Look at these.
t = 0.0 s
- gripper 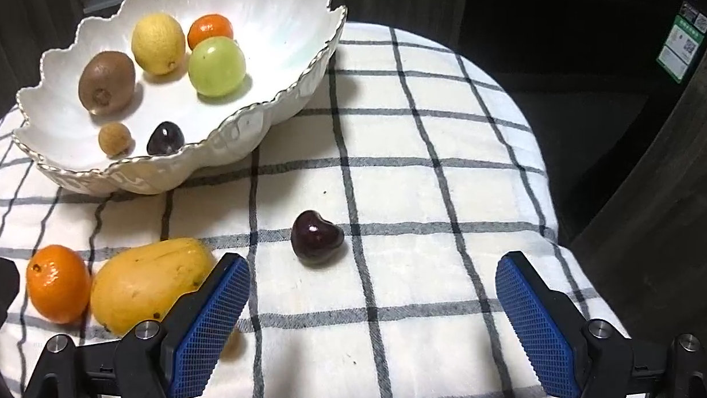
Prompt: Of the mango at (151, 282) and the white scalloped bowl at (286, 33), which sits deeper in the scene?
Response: the white scalloped bowl

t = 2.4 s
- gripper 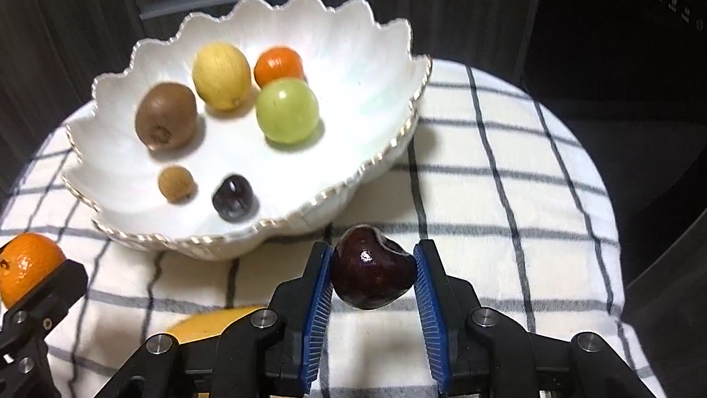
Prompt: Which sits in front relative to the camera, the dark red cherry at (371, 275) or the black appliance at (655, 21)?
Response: the dark red cherry

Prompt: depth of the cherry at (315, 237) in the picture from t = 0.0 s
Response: 0.179 m

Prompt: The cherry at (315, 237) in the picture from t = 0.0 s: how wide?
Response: 0.025 m

